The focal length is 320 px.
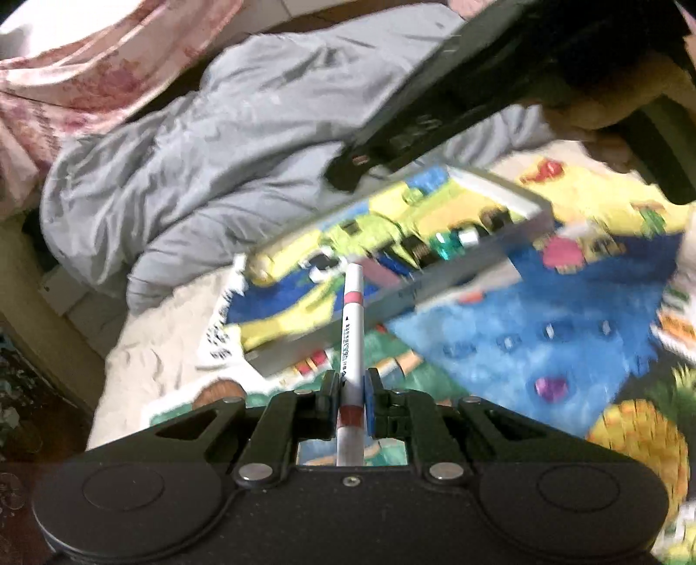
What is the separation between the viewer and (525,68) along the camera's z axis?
8.0cm

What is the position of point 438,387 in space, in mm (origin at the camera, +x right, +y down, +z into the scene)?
(63, 66, 231)

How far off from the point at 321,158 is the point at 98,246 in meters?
0.493

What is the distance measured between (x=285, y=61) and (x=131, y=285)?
0.571 metres

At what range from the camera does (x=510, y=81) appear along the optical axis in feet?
0.285

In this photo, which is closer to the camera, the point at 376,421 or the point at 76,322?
the point at 376,421

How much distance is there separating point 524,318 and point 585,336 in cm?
5.6

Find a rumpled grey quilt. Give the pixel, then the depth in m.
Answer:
(209, 144), 0.485 m

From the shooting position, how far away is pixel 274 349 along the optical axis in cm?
28.8

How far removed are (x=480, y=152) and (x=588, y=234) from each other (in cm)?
26.5

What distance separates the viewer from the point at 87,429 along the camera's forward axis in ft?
2.325

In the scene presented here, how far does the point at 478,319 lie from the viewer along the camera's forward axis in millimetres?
262

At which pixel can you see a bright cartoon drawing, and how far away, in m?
(478, 326), 0.257 m

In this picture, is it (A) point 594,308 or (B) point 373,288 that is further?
(B) point 373,288

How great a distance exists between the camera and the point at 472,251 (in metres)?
0.280

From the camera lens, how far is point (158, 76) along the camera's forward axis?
747 mm

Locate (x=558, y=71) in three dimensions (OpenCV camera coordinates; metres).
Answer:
(0.072, -0.080, 0.076)

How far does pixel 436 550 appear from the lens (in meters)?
0.039

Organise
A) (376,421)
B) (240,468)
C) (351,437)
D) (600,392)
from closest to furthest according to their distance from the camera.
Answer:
(240,468), (376,421), (351,437), (600,392)
